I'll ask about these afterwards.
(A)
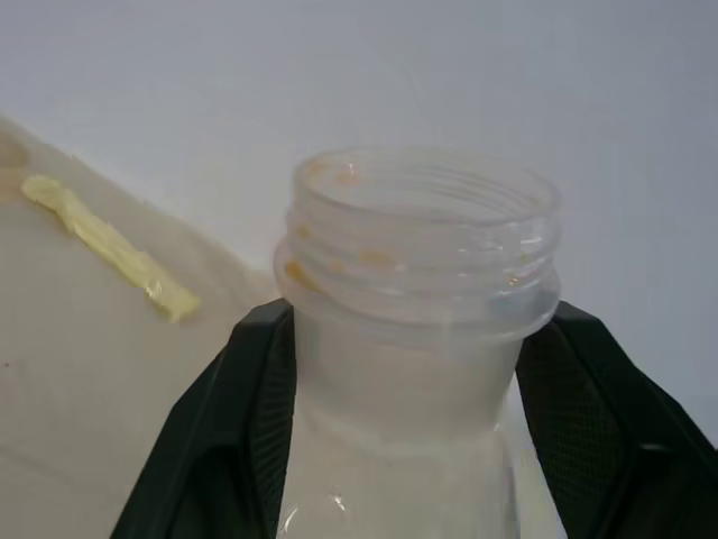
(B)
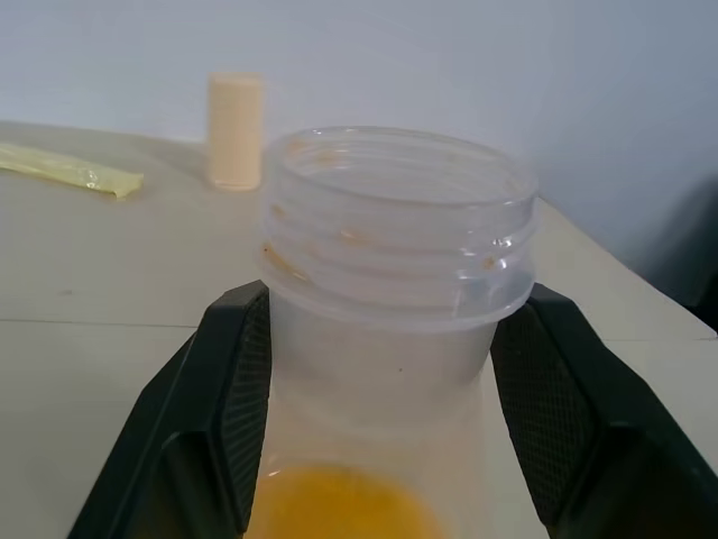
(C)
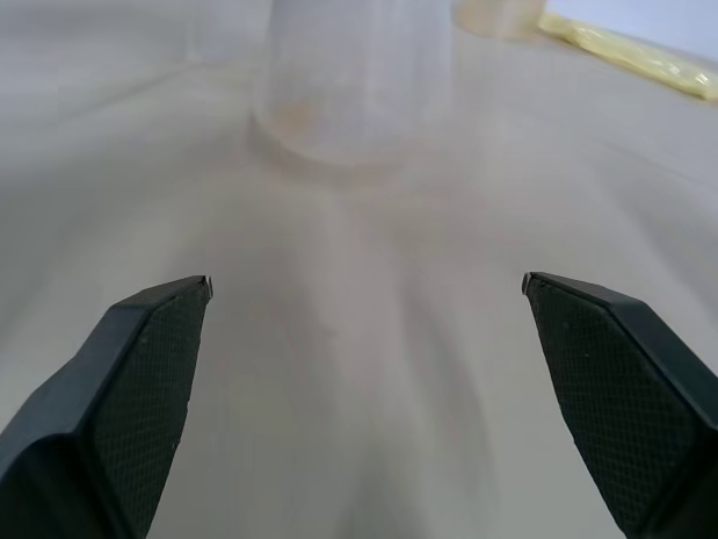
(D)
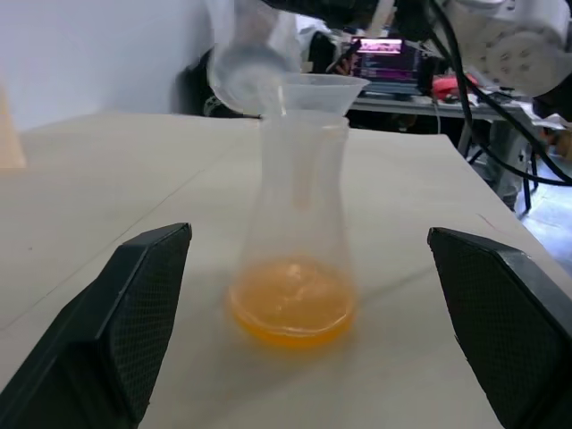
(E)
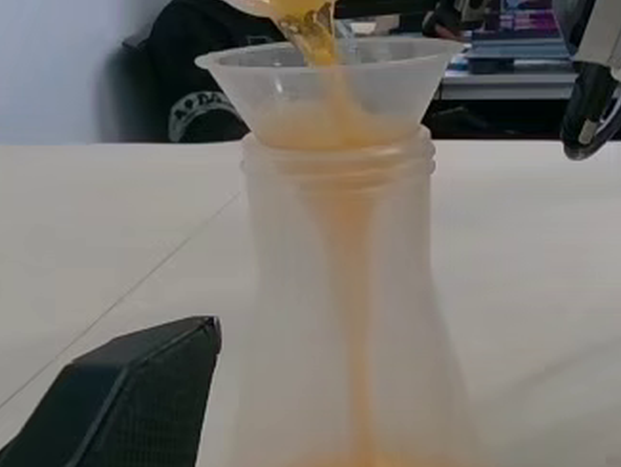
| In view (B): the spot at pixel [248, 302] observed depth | 7.5cm |
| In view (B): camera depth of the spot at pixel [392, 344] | 7.3cm |
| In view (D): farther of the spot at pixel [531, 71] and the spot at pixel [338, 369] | The spot at pixel [531, 71] |
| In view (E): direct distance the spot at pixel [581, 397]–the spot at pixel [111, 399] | 28.4cm |
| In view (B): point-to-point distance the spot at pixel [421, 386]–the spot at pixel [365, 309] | 2.0cm |
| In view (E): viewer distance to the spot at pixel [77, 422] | 6.9cm |
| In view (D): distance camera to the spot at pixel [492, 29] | 25.4cm |
